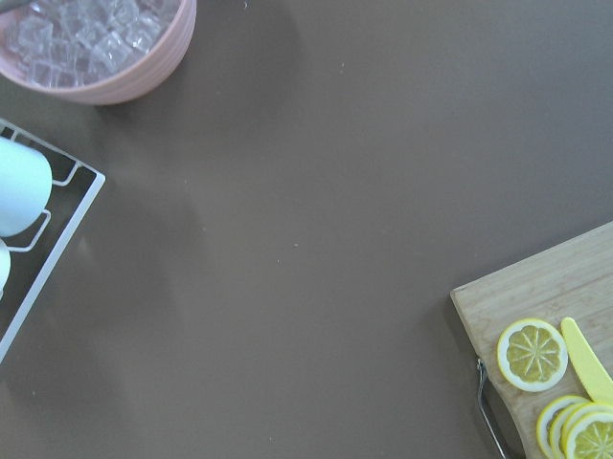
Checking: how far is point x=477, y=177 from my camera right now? Depth: 42.0 cm.
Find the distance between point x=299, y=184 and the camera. Somewhere near 43.2 cm.
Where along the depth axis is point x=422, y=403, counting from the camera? I'd say 39.2 cm.
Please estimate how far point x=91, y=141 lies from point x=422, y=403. Straight line: 41.0 cm.
